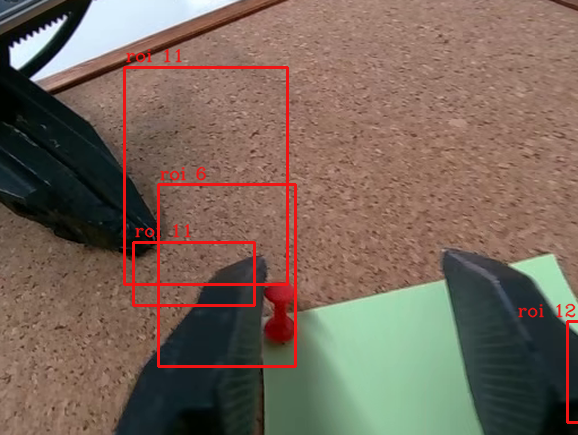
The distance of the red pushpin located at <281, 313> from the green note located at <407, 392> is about 31 mm.
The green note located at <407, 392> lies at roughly 90 mm from the camera.
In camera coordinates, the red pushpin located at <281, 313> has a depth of 99 mm.
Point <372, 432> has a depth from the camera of 87 mm.
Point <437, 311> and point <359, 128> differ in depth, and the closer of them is point <437, 311>.
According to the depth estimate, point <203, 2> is 289 mm from the camera.
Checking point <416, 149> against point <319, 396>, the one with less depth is point <319, 396>.
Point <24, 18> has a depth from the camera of 142 mm.
